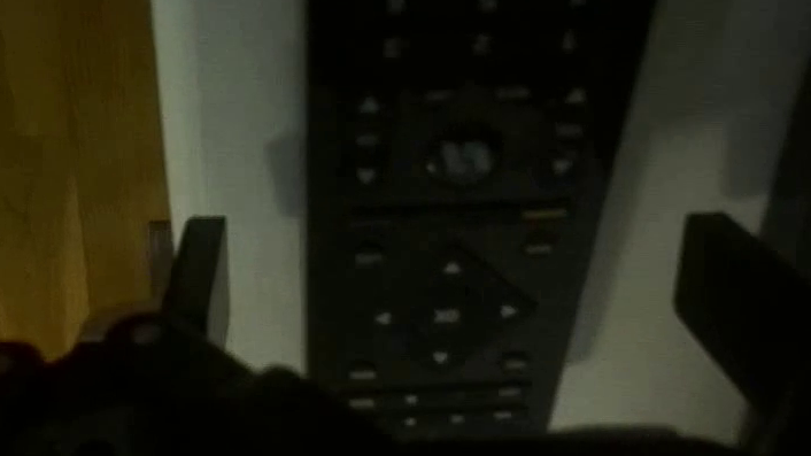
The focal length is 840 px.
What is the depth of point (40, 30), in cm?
80.6
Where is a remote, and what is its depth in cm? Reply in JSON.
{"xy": [473, 85], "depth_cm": 14.9}
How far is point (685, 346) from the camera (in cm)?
19.5
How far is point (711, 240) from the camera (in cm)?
14.9
